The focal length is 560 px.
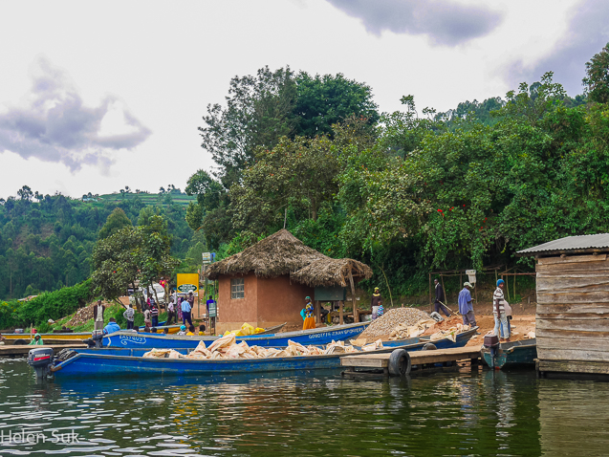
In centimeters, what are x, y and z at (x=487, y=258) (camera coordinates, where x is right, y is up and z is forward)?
(874, -144, 2662)

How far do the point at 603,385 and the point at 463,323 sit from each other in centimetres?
726

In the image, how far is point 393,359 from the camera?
13682 millimetres

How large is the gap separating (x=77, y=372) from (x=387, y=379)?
8.25 metres

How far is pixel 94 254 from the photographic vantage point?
125 ft

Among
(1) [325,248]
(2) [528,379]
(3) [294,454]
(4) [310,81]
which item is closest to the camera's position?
(3) [294,454]

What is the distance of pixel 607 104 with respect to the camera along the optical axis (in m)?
24.0

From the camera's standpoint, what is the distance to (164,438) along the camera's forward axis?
821 centimetres

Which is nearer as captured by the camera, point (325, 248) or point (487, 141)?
point (487, 141)

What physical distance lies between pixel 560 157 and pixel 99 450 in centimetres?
2186

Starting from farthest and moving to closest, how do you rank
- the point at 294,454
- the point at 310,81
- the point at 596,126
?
the point at 310,81
the point at 596,126
the point at 294,454

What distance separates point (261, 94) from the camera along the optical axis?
41567 mm

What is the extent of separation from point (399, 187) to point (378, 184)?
113 cm

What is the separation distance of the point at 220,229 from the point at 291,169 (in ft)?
35.1

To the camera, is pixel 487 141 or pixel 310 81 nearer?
pixel 487 141

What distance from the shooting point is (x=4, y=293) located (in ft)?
244

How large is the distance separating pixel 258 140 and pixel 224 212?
558 centimetres

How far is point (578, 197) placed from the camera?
22.7m

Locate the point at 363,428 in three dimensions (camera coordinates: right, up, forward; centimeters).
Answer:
(88, -296, 827)

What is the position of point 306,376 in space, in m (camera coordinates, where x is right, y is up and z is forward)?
(0.05, -3.88, 14.72)

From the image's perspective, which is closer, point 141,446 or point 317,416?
point 141,446

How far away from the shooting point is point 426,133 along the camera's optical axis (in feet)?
96.0

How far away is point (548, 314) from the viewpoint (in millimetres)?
12646
